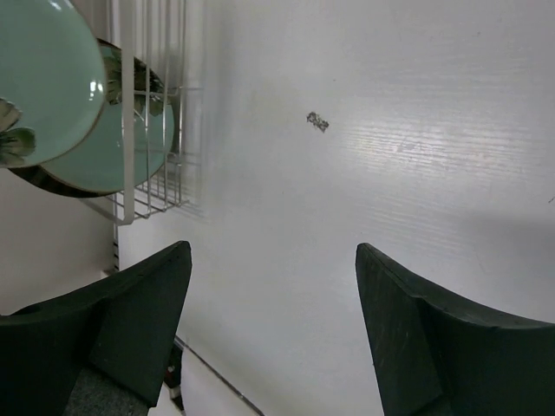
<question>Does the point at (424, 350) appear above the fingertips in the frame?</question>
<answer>no</answer>
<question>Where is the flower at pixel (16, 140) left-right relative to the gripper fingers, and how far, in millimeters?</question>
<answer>left by 268</answer>
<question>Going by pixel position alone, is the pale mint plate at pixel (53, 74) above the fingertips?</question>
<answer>yes</answer>
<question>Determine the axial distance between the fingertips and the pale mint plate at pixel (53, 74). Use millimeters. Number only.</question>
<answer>238</answer>
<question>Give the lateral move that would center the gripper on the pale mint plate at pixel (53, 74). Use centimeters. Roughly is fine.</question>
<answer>left by 23</answer>
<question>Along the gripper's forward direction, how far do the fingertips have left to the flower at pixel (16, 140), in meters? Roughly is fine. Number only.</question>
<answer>0.19</answer>
